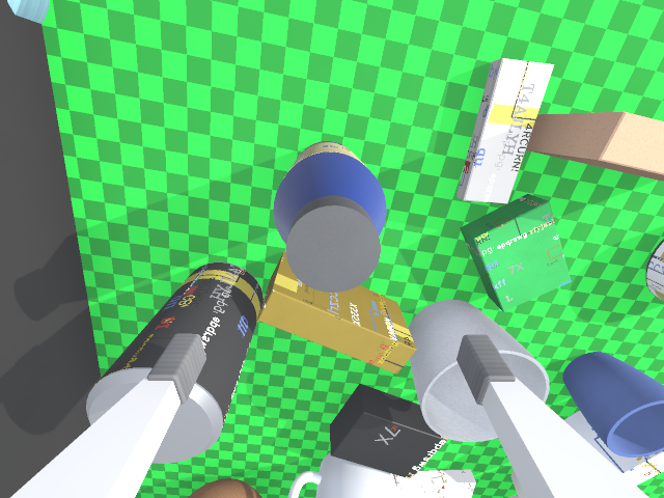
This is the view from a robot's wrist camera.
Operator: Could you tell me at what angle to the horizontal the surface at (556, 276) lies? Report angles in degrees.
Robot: 0°.
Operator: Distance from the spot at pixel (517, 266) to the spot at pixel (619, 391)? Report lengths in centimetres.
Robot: 15.1 cm.
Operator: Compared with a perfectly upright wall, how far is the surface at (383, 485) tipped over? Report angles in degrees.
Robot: 5°.
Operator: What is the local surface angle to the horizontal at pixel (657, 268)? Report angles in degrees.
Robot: 90°.
